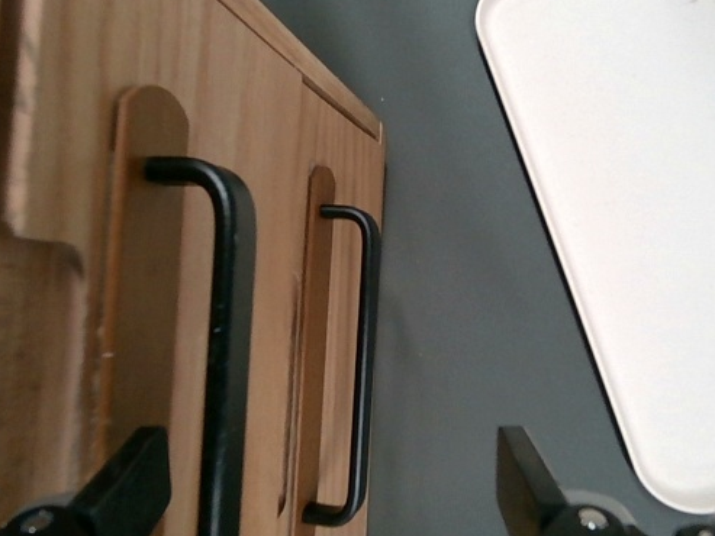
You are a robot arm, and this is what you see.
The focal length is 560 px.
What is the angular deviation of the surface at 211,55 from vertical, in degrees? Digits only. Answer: 1
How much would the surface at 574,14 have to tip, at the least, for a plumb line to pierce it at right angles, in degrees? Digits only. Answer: 1
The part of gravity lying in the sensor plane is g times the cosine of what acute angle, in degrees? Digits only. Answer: 72
